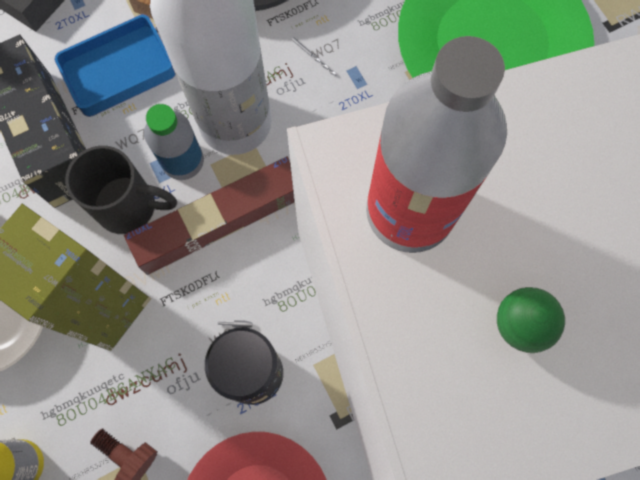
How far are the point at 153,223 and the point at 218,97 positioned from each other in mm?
162

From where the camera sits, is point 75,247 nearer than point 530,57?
Yes

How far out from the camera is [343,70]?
2.688ft

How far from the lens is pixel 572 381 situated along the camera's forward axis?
0.45 meters

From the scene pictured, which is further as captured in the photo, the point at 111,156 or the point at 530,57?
the point at 530,57

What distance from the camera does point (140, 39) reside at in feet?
2.71

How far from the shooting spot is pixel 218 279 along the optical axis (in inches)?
29.47

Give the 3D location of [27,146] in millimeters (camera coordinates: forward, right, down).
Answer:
(698, -305, -97)

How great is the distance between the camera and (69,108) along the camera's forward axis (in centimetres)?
80.6

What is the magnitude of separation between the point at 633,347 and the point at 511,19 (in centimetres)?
51.7

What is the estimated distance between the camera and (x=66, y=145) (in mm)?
698

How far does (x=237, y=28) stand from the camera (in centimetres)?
56.7

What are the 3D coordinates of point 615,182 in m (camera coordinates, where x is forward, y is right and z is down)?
(0.483, 0.213, -0.041)

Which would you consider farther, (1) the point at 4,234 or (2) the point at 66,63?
(2) the point at 66,63

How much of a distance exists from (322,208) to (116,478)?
0.37 meters

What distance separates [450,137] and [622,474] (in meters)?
0.54

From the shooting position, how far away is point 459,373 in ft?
1.47
